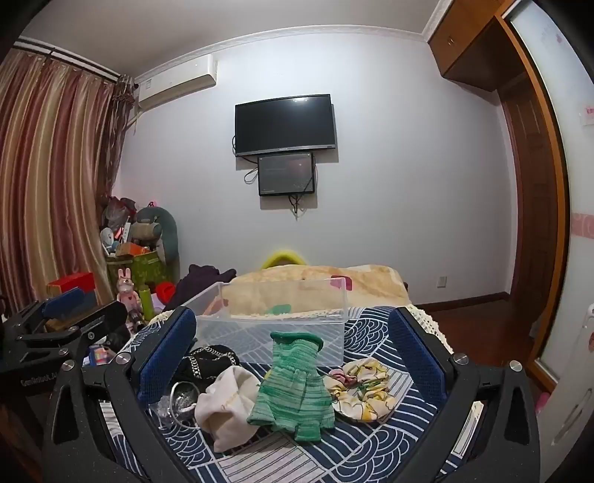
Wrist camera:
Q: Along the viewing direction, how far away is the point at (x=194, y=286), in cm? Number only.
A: 86.4
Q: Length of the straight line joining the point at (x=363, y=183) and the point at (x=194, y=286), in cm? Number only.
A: 129.5
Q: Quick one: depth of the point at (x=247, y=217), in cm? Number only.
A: 170.5
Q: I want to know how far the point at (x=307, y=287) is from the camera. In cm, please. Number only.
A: 43.2
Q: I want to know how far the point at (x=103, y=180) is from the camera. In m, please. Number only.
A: 1.547
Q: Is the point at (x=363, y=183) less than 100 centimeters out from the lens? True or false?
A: False
